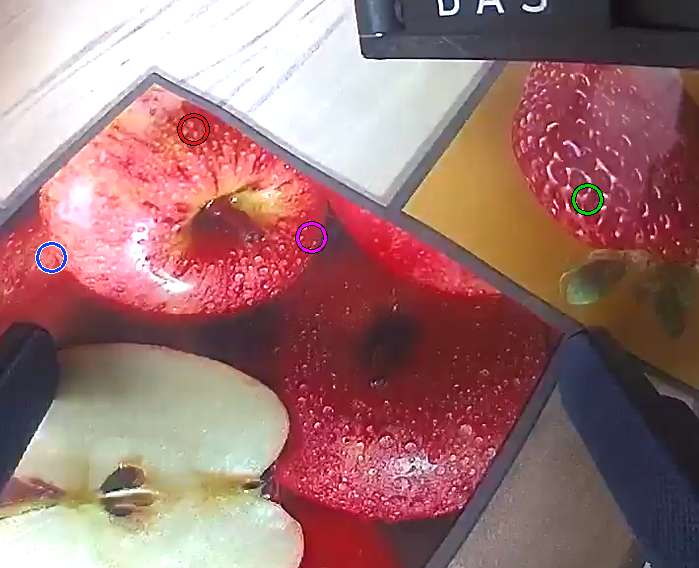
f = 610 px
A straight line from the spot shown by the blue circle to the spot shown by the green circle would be one hundred twenty-four millimetres long.
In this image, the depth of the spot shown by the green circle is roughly one hundred thirty-six millimetres.
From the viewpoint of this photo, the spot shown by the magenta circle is one hundred twenty-eight millimetres away.
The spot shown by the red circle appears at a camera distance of one hundred thirty-eight millimetres.
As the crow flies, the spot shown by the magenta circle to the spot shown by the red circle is forty-one millimetres.
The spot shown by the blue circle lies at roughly one hundred twenty-two millimetres from the camera.
